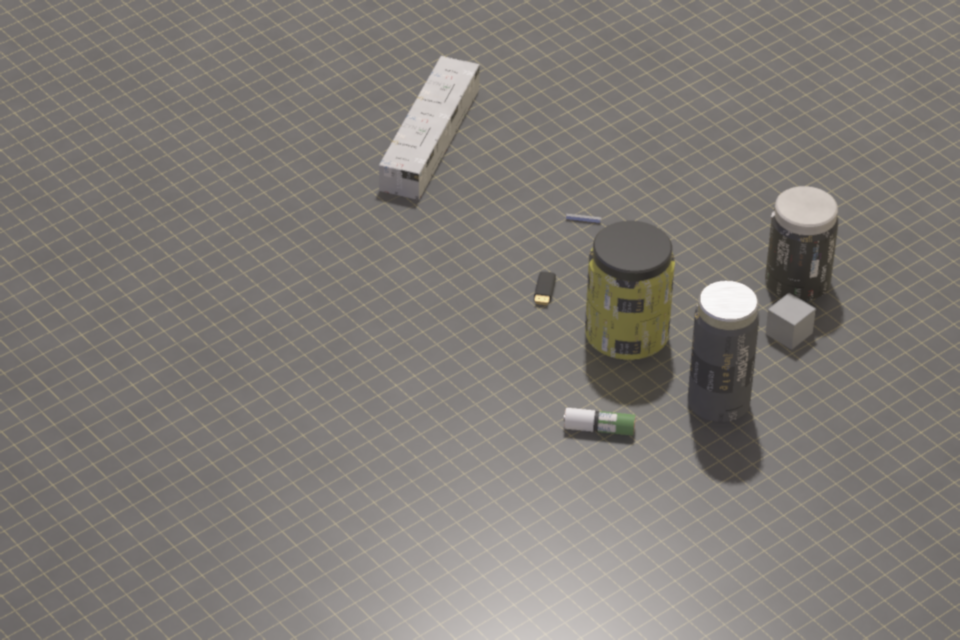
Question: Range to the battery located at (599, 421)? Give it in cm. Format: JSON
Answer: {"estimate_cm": 305}

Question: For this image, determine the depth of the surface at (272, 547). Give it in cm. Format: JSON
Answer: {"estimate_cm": 294}

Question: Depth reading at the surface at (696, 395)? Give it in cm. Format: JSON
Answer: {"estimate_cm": 306}

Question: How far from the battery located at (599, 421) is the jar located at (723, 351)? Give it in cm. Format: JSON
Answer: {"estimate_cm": 15}

